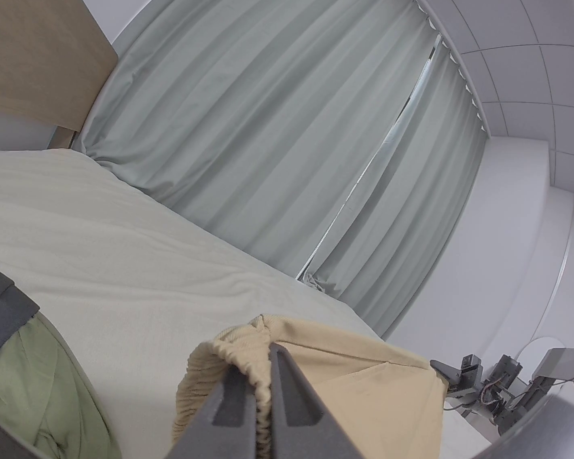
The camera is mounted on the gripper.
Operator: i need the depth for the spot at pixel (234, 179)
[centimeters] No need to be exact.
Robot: It's roughly 101 cm from the lens.
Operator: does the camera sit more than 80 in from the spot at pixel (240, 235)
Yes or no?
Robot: No
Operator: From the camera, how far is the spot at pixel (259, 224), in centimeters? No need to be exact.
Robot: Estimated at 114 cm.
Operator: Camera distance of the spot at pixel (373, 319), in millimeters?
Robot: Depth: 1714 mm.
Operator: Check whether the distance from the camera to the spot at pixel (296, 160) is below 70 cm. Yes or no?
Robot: No
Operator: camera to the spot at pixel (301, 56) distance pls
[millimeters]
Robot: Approximately 961 mm.
